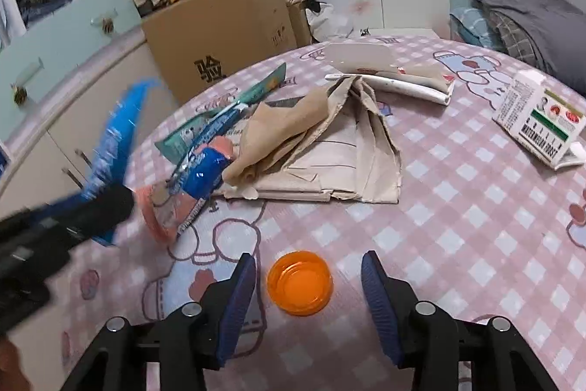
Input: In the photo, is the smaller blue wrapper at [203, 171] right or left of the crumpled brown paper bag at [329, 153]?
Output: left
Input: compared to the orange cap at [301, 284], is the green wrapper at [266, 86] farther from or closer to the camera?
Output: farther
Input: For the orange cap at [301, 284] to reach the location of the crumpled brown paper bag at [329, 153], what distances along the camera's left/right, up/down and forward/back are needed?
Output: right 17mm, then up 67mm, then forward 46mm
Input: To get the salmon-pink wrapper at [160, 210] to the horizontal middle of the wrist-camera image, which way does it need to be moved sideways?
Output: right
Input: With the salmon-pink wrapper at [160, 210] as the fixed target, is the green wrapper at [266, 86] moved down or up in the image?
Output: down
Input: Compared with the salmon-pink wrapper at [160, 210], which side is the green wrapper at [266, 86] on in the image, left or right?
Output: right
